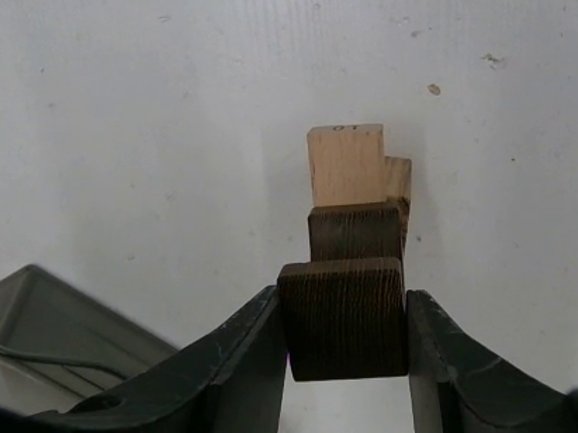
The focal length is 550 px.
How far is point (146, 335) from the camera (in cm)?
29.9
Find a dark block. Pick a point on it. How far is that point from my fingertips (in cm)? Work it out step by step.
Where the fingertips would meet: at (345, 301), depth ≈ 14.9 cm
Dark block: at (342, 307), depth ≈ 13.3 cm
Forward = object depth − fingertip depth = 13.3 − 14.9 = -1.6 cm
Right of the fingertips ≈ 0.0 cm
Down from the fingertips ≈ 0.0 cm
Straight-line distance = √(forward² + right² + down²) = √((-1.6)² + 0.0² + 0.0²) = 1.6 cm
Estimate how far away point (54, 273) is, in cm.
28.9
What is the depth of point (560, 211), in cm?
25.5
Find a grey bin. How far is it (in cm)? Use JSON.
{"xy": [30, 346], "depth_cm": 25.3}
